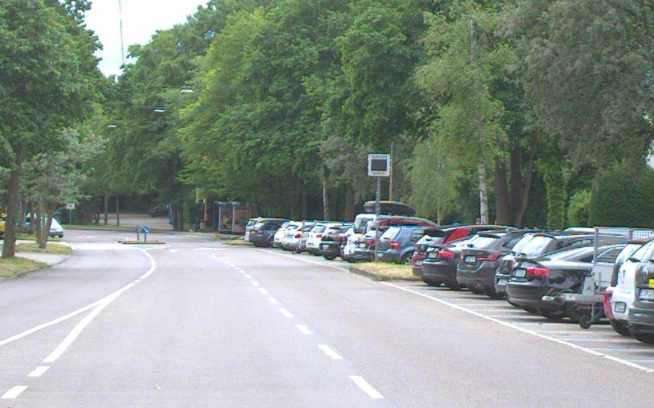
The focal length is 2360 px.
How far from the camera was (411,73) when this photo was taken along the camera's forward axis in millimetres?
74382

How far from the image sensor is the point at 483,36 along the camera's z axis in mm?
65772

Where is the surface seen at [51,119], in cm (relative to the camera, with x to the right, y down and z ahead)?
(-758, -231, 6520)

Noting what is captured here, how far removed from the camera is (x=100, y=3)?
72.9 m

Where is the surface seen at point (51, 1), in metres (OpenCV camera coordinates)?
(-7.27, -5.33, 62.36)

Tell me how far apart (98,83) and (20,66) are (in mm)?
2346

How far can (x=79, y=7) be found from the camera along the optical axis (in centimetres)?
7219

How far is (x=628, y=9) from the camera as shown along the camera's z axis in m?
47.7

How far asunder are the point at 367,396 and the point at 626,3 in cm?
2852

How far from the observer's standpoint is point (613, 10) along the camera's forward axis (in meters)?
48.8

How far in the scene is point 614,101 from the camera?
5197cm

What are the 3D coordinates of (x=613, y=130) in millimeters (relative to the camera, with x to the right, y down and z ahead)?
(6354, -1605, 52094)

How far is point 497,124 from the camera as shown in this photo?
216ft

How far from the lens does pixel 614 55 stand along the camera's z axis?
4759 cm
